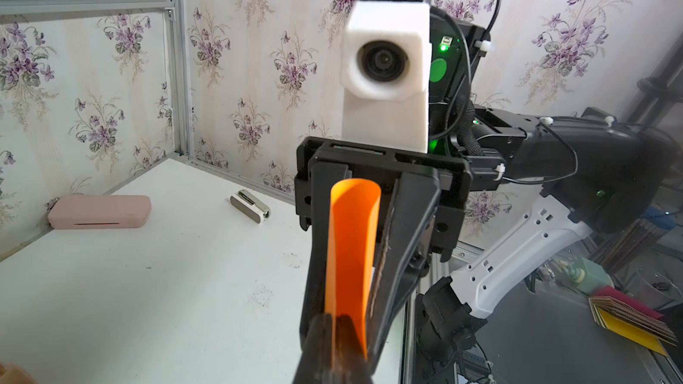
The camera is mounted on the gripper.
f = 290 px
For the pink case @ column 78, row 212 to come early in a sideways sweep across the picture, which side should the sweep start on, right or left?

Left.

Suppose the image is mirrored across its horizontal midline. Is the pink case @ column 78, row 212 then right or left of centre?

Left.

